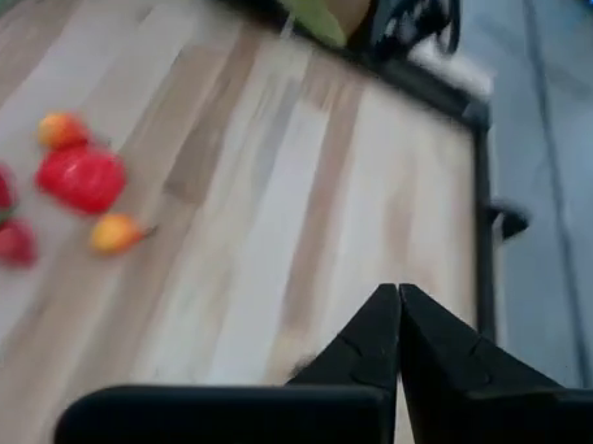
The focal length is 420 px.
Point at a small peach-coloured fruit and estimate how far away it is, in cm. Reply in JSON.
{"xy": [61, 131], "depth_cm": 32.7}
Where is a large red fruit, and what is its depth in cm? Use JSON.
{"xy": [81, 174], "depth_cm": 32.1}
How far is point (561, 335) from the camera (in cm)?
206.5
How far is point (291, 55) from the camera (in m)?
0.53
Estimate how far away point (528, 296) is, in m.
2.07
